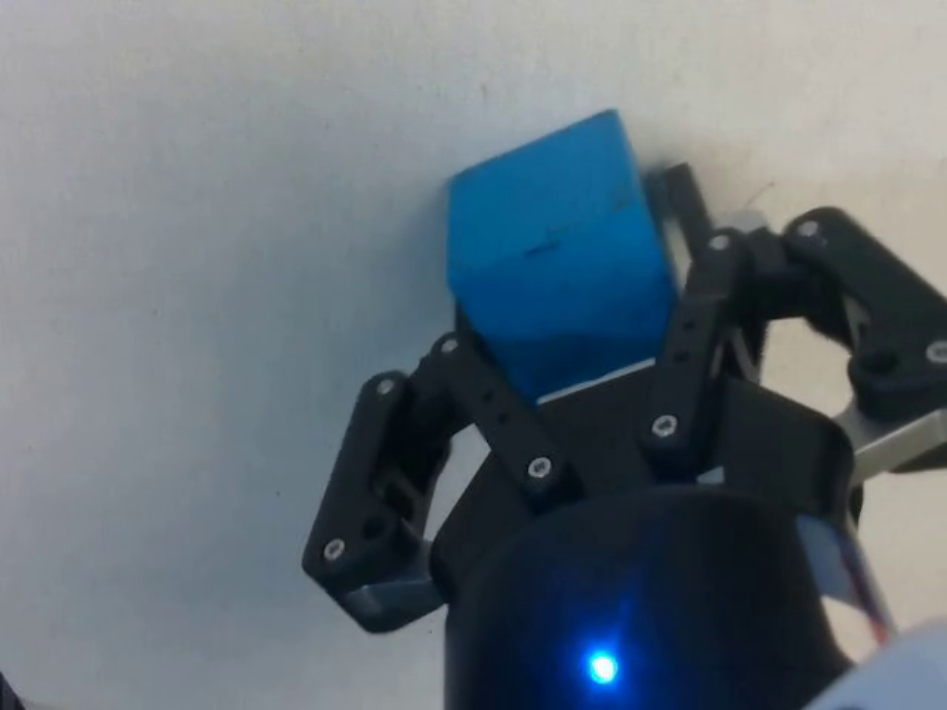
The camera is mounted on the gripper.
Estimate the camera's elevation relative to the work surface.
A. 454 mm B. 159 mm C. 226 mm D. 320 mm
C.
